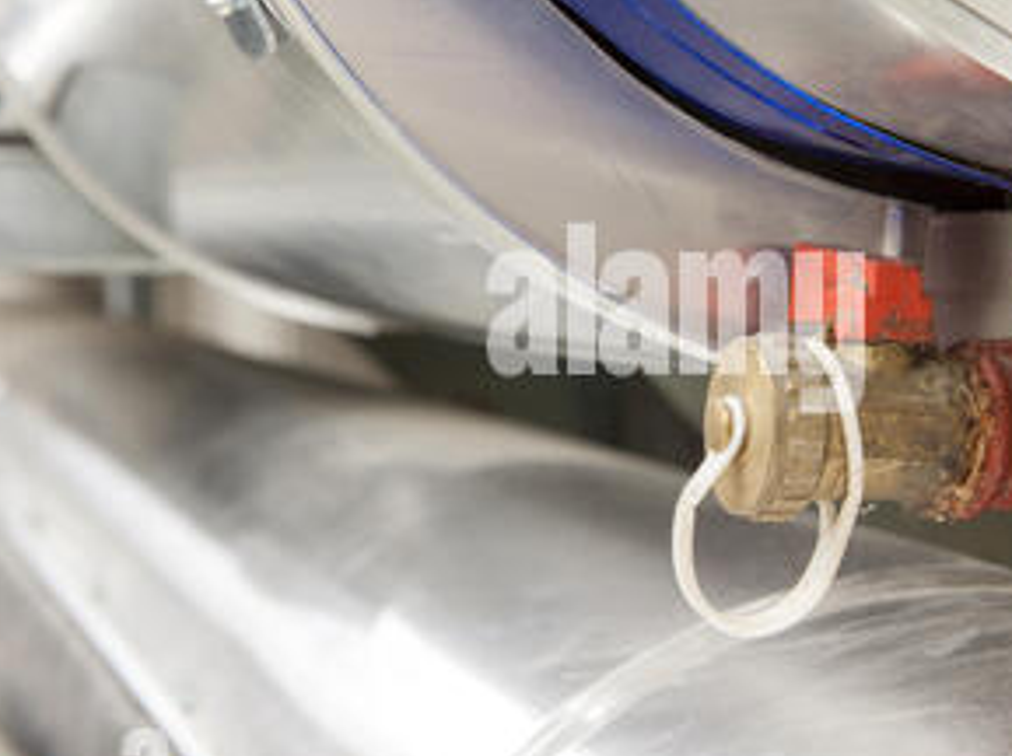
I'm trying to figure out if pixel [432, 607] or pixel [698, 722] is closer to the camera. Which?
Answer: Pixel [698, 722]
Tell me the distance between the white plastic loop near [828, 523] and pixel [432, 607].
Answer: 9.7 centimeters
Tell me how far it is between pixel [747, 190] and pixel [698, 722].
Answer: 10.8 centimeters
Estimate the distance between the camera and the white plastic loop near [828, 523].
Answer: 39.8 centimeters
